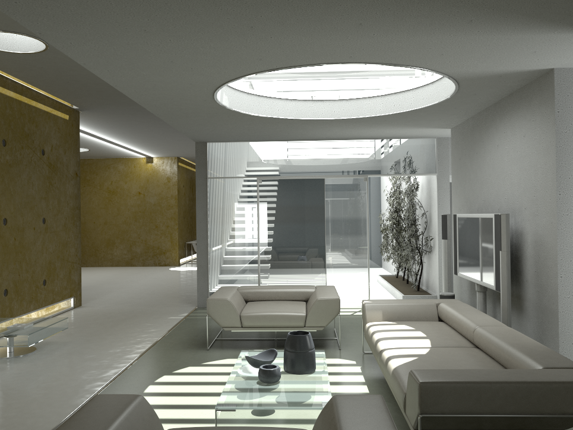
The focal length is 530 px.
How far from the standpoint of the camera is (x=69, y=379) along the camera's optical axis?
4817 millimetres

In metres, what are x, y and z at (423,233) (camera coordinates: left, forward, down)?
(-2.36, 9.12, 0.32)

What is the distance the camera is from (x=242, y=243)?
8567mm

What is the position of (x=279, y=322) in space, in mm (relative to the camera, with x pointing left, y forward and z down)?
(78, 5772, 1173)

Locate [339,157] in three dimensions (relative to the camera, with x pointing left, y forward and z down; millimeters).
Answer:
(-863, 8514, -936)

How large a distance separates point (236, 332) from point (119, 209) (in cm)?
1031

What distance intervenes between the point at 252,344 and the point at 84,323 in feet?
9.03

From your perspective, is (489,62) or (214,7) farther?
(489,62)

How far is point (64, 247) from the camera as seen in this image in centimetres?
828

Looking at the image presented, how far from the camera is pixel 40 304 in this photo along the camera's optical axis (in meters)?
7.51

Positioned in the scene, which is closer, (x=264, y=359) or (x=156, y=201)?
(x=264, y=359)

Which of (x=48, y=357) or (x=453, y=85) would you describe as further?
(x=48, y=357)

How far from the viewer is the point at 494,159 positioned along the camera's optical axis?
591cm

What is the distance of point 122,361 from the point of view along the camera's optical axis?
17.7ft

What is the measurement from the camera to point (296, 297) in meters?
6.52

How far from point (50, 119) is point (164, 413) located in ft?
18.2

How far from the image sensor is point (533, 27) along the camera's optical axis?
137 inches

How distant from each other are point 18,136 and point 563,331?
22.1 ft

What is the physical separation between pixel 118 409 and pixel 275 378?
1706 millimetres

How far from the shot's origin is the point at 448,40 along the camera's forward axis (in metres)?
3.72

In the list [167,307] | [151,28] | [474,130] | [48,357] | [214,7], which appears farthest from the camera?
[167,307]

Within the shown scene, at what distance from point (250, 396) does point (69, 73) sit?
4.85 meters

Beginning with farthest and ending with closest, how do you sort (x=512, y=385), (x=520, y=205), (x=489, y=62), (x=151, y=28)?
(x=520, y=205), (x=489, y=62), (x=151, y=28), (x=512, y=385)
